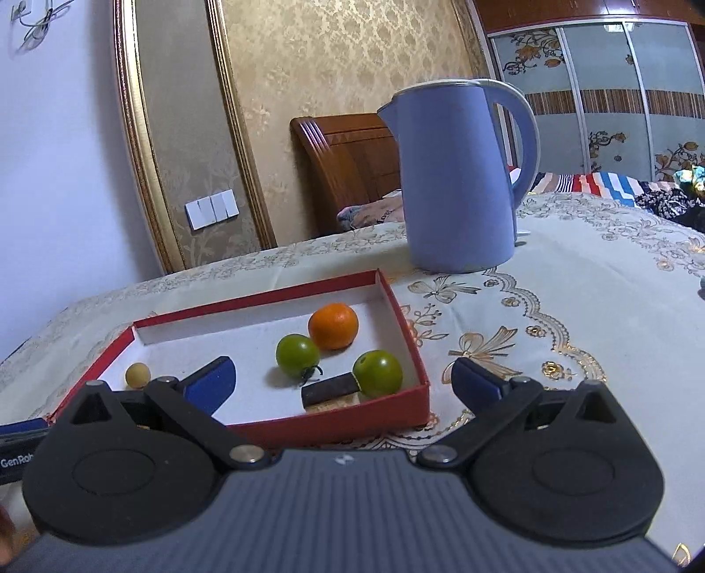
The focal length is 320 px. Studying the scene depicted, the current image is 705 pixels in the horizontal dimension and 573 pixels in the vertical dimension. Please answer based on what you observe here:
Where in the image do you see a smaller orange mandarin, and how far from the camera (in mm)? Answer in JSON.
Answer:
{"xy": [334, 325], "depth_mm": 271}

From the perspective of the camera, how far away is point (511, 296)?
295 mm

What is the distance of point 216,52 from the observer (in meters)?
0.894

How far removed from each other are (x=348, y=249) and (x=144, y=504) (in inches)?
20.95

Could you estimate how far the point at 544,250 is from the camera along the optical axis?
0.375m

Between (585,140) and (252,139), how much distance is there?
10.284 ft

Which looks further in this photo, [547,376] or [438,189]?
[438,189]

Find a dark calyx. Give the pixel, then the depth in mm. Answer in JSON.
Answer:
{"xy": [307, 373], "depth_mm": 247}

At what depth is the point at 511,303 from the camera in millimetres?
284

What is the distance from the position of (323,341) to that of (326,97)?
135.5cm

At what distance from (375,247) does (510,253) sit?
0.729ft

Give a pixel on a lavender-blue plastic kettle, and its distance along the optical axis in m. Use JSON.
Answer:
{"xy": [458, 176], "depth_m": 0.350}

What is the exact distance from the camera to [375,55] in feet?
4.857

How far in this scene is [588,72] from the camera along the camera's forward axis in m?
2.012

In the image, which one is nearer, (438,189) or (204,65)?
(438,189)

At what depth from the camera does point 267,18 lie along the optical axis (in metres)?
1.040

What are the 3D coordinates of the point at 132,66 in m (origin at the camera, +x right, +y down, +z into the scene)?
(-0.661, -0.666, 0.703)

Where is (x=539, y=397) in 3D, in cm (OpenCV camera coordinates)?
(5.4, 3.3, 7.5)

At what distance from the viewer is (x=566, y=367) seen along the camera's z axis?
0.188 m

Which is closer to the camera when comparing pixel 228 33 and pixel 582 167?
pixel 228 33
